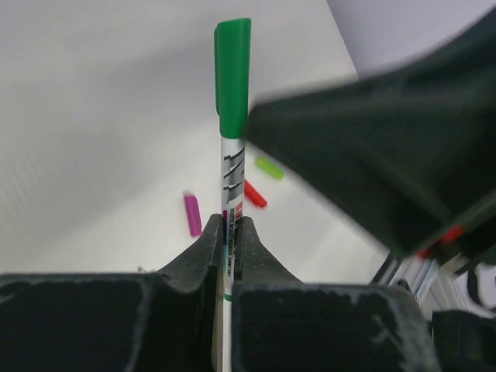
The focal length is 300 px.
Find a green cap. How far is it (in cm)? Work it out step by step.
Position in the image: (231, 35)
Opposite edges: (232, 20), (232, 138)
Size in the image = 138 - 20 = 118 px
Actual size ≈ 4.0 cm
Depth = focal length * actual size / size in the image = 300 * 4.0 / 118 = 10.2 cm
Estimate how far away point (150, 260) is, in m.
0.272
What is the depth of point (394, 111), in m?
0.097
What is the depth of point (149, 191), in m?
0.284
